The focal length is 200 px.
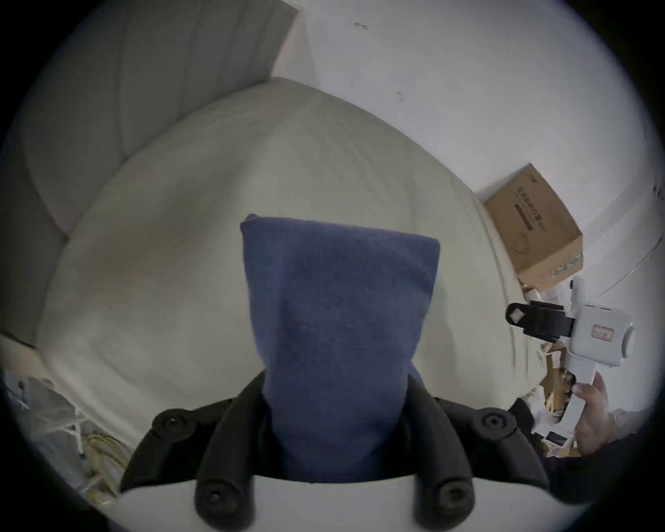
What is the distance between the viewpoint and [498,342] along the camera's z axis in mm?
379

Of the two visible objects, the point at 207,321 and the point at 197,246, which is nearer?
the point at 207,321

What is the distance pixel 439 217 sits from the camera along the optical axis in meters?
0.48

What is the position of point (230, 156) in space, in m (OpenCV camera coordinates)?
(-0.166, -0.181, 0.261)

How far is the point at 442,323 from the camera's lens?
0.30 meters

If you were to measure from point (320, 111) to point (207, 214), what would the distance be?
54.2 cm

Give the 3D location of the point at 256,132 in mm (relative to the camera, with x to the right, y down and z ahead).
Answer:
(-152, -268, 316)

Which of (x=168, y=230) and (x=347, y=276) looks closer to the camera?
(x=347, y=276)

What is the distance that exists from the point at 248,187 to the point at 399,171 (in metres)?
0.43

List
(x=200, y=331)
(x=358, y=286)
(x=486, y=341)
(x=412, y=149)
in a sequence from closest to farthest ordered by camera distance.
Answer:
(x=358, y=286), (x=200, y=331), (x=486, y=341), (x=412, y=149)

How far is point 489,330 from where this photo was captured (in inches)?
14.79

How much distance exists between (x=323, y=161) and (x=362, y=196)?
106 millimetres

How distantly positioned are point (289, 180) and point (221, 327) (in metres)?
0.23

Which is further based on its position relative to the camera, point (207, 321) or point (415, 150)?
point (415, 150)

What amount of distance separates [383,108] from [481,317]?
967 mm

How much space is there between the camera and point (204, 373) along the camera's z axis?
140mm

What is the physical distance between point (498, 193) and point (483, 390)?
1.35 meters

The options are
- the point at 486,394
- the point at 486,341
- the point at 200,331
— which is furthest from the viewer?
the point at 486,341

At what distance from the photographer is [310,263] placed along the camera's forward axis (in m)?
0.07

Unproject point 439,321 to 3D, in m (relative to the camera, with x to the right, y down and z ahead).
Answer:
(0.183, 0.094, 0.299)

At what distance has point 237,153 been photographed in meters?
0.27

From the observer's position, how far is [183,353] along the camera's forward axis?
0.14m

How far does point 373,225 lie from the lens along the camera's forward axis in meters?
0.33
